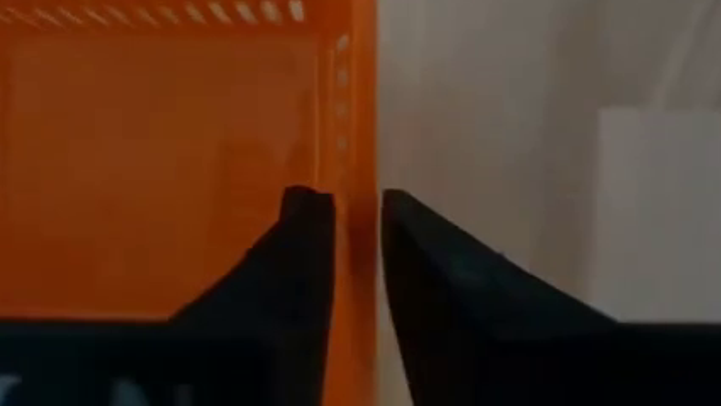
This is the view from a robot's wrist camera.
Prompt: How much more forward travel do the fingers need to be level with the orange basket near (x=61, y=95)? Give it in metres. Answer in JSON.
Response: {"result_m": 0.063}

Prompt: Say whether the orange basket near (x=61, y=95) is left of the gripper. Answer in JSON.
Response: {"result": true}

